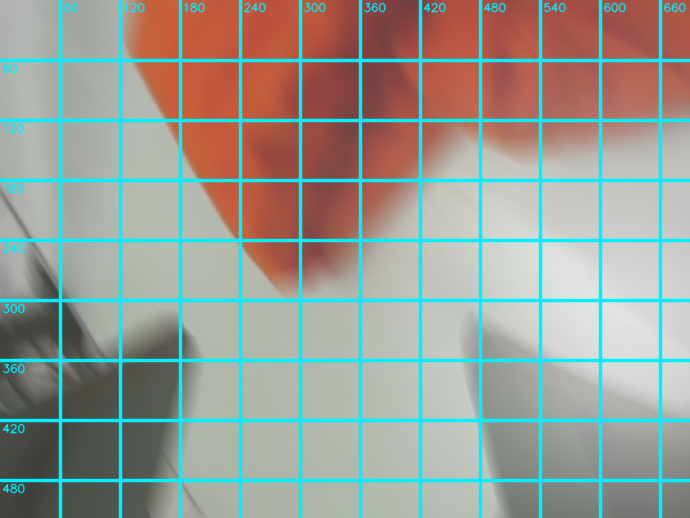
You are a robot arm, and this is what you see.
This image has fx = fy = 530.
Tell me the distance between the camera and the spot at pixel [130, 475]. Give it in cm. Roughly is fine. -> From the viewpoint of this photo, the spot at pixel [130, 475] is 11 centimeters away.
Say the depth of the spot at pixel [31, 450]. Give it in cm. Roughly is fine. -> Relative to the camera, the spot at pixel [31, 450] sits at a depth of 7 centimeters.
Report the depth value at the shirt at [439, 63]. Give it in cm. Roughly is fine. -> The depth at the shirt at [439, 63] is 15 centimeters.
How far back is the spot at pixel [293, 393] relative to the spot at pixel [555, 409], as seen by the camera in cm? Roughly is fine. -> The depth of the spot at pixel [293, 393] exceeds that of the spot at pixel [555, 409] by 22 centimeters.
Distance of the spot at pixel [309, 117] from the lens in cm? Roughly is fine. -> The depth at the spot at pixel [309, 117] is 17 centimeters.
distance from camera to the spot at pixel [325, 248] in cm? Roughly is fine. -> The depth of the spot at pixel [325, 248] is 24 centimeters.
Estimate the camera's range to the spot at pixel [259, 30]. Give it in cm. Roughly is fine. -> Looking through the camera, the spot at pixel [259, 30] is about 20 centimeters away.
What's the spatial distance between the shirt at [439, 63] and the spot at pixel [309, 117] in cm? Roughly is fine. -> The direct distance between the shirt at [439, 63] and the spot at pixel [309, 117] works out to 5 centimeters.
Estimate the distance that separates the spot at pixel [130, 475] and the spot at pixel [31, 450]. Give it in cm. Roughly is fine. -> The segment joining the spot at pixel [130, 475] and the spot at pixel [31, 450] has a length of 4 centimeters.
